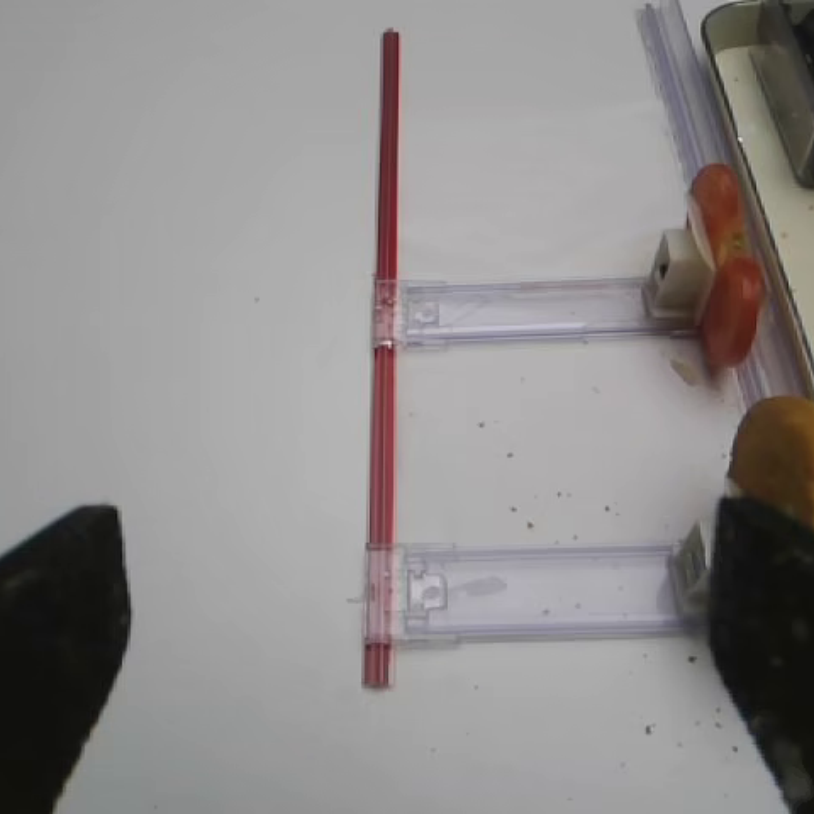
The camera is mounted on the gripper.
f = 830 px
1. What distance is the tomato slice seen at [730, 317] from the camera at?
345 millimeters
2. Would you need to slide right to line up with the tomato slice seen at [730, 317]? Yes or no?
yes
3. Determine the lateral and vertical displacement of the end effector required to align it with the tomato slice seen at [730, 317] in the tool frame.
right: 132 millimeters and down: 36 millimeters
